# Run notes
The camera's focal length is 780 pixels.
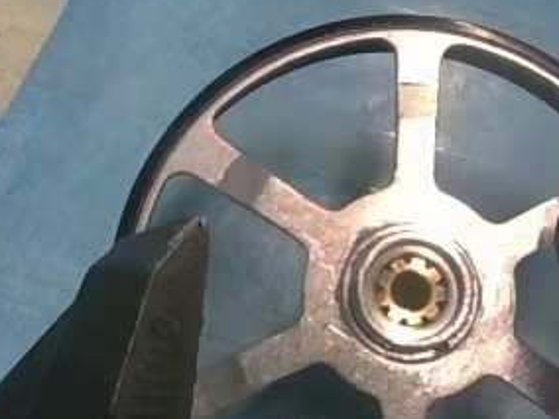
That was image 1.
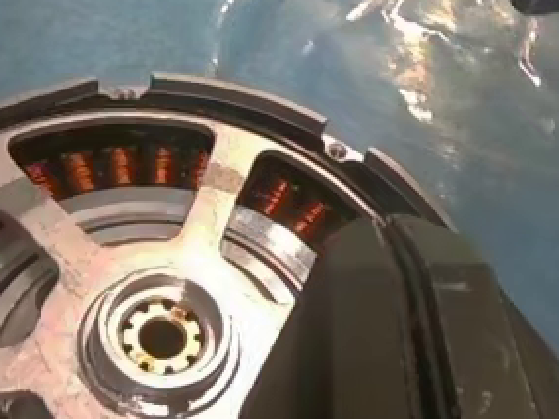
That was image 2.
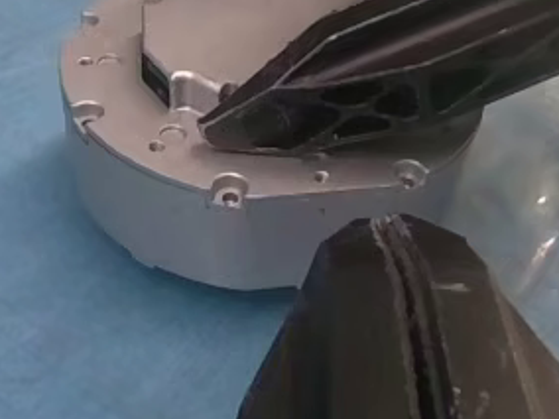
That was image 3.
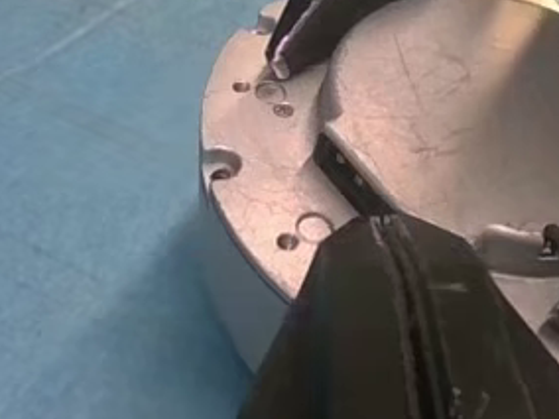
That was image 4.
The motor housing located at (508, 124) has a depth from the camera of 4.7 in.
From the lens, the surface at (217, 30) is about 8.2 in away.
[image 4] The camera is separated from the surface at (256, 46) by 5.4 in.
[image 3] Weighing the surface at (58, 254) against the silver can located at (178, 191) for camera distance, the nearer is the silver can located at (178, 191).
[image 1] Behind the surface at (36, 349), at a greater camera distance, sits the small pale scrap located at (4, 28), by 2.9 in.
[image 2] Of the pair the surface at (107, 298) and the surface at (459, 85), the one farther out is the surface at (459, 85).
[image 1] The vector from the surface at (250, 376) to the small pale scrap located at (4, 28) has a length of 3.3 in.
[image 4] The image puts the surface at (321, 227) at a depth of 4.4 in.
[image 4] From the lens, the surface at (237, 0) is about 8.6 in away.
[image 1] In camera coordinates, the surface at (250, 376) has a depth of 4.3 in.
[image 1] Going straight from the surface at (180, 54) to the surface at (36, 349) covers 3.4 in.
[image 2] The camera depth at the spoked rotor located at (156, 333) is 3.6 in.
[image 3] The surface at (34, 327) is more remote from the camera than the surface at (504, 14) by 1.1 in.
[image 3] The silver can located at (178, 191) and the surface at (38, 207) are 2.1 in apart.
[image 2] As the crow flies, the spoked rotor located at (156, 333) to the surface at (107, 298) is 0.3 in.
